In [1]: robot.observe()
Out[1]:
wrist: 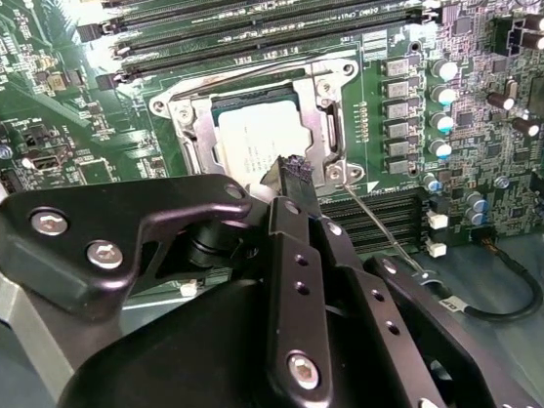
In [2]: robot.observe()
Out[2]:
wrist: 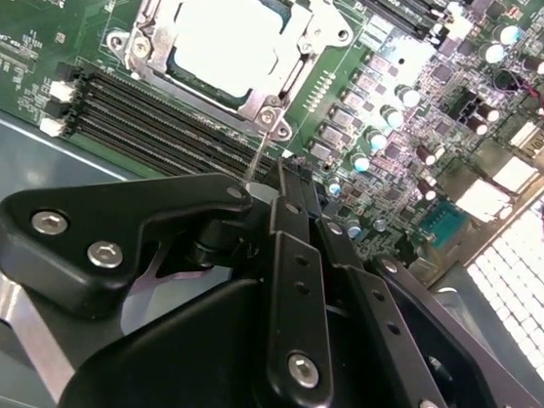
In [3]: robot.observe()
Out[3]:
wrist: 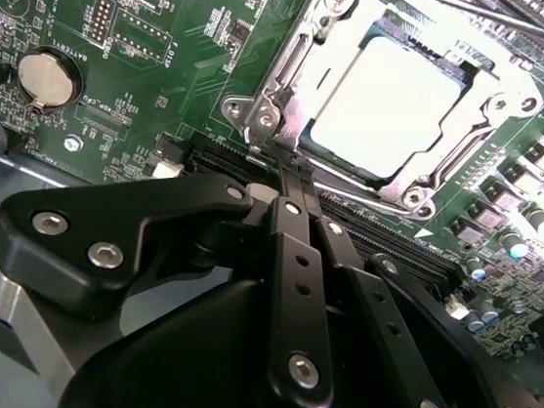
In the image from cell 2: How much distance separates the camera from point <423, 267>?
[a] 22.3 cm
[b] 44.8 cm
[a] 22.3 cm

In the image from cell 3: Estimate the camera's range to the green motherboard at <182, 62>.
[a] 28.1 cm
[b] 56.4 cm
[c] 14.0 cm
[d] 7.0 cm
[c] 14.0 cm

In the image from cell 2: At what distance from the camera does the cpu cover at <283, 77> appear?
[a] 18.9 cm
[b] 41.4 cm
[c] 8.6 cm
[a] 18.9 cm

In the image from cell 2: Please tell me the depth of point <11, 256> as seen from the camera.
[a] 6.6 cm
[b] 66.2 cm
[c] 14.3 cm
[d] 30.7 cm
[a] 6.6 cm

